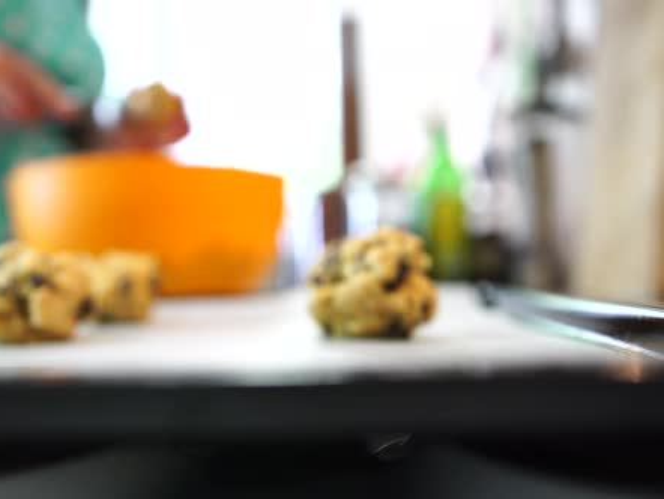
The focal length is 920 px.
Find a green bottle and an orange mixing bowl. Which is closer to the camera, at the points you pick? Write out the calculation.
Green bottle: pixel (443, 209), depth ≈ 133.9 cm
Orange mixing bowl: pixel (152, 215), depth ≈ 89.1 cm
Comparison: 89.1 < 133.9
Closer to the camera: orange mixing bowl
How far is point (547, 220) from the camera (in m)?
1.512
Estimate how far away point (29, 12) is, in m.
1.062
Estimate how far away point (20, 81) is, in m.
0.903
